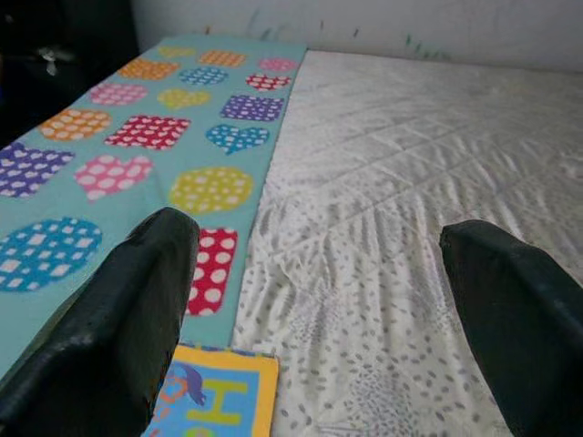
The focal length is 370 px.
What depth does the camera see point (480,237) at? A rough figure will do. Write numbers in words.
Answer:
Eighty-seven millimetres.
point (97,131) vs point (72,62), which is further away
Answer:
Point (72,62).
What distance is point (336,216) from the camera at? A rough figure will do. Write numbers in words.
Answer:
Five hundred fifty-seven millimetres.
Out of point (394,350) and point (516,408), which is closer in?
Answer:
Point (516,408).
